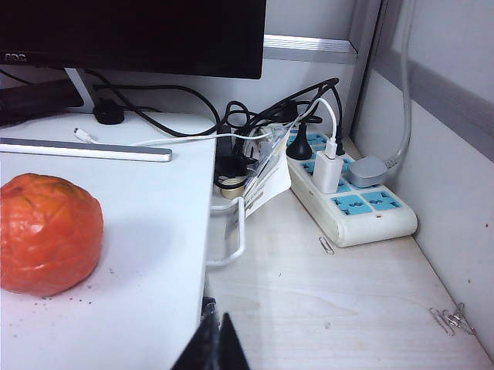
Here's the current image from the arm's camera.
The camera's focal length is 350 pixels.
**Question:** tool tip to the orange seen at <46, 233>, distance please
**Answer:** The orange seen at <46, 233> sits 14.9 centimeters from the gripper's fingertips.

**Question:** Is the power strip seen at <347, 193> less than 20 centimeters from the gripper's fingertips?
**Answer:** No

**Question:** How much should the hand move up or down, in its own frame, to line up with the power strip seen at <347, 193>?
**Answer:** In the tool frame, the vertical correction needed to align with the power strip seen at <347, 193> is 14.3 centimeters down.

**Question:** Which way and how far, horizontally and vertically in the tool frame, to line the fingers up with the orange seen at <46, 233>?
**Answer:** The alignment correction needed for the orange seen at <46, 233> in the gripper's frame is 10.9 centimeters left and 4.7 centimeters down.

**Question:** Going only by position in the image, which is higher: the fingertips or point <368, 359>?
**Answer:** The fingertips are higher in the image.

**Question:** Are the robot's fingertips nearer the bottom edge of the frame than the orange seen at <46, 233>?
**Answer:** Yes.

